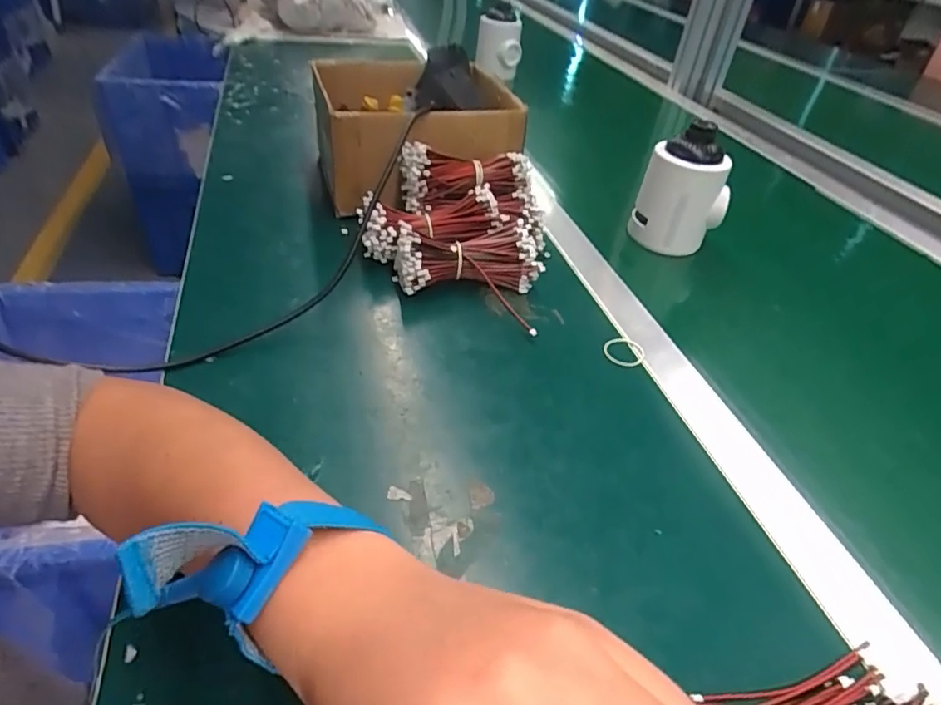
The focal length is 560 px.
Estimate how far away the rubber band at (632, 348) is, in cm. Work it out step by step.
Opposite edges: (602, 352), (644, 352)
True span ≈ 3.4 cm
Apparent span = 644 − 602 = 42 px
Depth = focal length × true span / apparent span = 560 × 3.4 / 42 = 45.3 cm
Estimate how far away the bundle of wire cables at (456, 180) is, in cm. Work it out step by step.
Opposite edges: (400, 178), (531, 170)
True span ≈ 13.1 cm
Apparent span = √((531 − 400)² + (178 − 170)²) = 131 px
Depth = focal length × true span / apparent span = 560 × 13.1 / 131 = 56.0 cm
